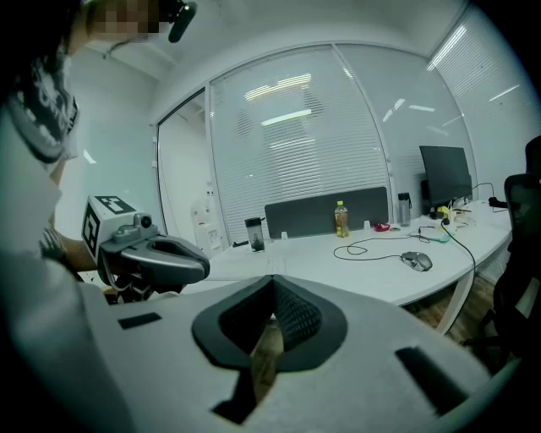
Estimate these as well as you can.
Query: How far is the point at (225, 229) beyond the point at (385, 258) as seen from the camera?
1) 17.5 inches 2) 25.0 inches
Result: 2
Query: Find the depth of the point at (163, 154).
1) 294.4 inches 2) 134.5 inches 3) 644.2 inches 4) 61.5 inches
Result: 4
Query: Give me the depth of the point at (357, 129).
1) 42.0 inches 2) 107.5 inches 3) 26.2 inches 4) 67.2 inches
Result: 3
Query: Q: distance between the point at (355, 288) and the point at (235, 256)?
1) 85.2 inches 2) 44.7 inches 3) 23.4 inches 4) 12.3 inches
Result: 3
Query: The point at (352, 264) is how far from the camera?
1) 26.3 inches 2) 44.0 inches 3) 15.7 inches
Result: 3
